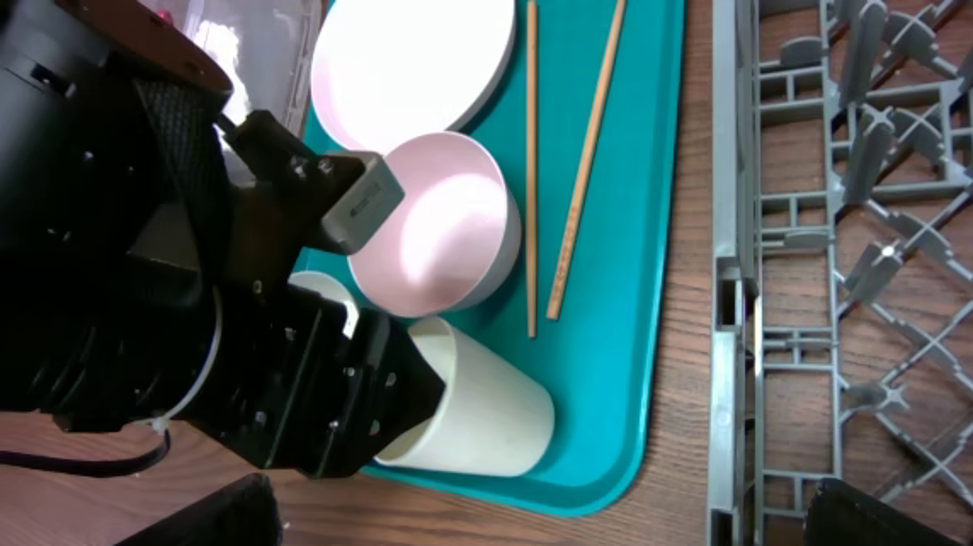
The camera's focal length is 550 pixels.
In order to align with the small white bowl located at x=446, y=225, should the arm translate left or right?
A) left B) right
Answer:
A)
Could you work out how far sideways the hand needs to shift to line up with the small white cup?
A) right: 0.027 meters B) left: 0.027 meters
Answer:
B)
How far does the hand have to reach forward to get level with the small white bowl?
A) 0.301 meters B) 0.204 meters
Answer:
A)
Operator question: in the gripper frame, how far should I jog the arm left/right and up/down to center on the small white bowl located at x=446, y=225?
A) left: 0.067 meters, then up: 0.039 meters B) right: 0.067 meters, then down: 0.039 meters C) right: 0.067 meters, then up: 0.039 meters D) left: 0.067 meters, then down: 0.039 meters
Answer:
D)
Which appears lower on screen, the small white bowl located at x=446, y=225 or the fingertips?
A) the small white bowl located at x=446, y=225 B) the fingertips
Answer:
B)
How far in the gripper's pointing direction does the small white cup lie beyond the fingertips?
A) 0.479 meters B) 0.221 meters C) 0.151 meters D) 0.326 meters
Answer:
C)
